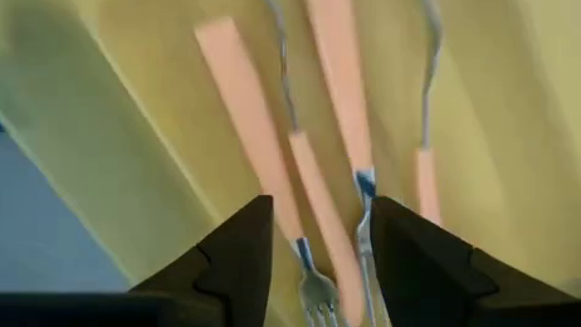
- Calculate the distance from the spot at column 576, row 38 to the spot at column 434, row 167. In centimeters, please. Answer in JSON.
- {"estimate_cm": 7.8}
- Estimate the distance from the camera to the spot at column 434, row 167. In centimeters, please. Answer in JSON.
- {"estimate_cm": 19.1}
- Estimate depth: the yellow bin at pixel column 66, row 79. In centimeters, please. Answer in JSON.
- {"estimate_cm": 18.6}
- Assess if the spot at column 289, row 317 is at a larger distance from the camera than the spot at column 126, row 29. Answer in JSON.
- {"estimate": true}
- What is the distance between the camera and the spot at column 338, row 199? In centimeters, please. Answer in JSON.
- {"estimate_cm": 20.1}
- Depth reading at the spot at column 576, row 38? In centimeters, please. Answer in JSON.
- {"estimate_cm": 16.6}
